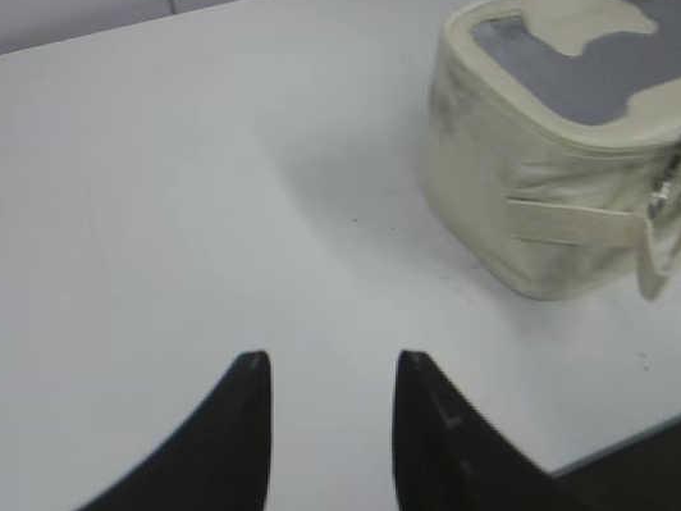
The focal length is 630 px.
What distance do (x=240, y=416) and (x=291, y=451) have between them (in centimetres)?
29.2

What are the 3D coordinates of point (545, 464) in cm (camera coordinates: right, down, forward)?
(11.4, 11.6, 36.4)

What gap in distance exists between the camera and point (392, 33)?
659mm

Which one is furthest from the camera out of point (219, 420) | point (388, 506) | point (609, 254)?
point (609, 254)

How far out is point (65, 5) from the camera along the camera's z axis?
26.02 inches

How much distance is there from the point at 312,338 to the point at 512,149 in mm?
173

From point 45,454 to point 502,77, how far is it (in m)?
0.344

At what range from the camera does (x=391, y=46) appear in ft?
2.109

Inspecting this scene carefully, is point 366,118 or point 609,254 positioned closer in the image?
point 609,254

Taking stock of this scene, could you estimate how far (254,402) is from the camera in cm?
9.8

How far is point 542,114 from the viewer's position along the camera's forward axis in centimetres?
34.5

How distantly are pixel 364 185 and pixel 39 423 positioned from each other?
0.288 meters

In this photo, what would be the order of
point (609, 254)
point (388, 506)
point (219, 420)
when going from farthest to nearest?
point (609, 254) > point (388, 506) > point (219, 420)

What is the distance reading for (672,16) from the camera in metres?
0.403

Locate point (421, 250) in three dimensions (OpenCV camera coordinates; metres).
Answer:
(0.060, -0.004, 0.466)

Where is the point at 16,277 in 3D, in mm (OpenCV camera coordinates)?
(-237, 16, 455)

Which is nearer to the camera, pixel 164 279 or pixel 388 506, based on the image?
pixel 388 506

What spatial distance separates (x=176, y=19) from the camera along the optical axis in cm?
68.7

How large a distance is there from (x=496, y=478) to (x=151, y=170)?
19.43 inches

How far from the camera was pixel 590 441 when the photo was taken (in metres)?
0.372

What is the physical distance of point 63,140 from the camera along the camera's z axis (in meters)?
0.555

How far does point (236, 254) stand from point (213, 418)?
380 mm

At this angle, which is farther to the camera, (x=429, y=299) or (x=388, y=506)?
(x=429, y=299)
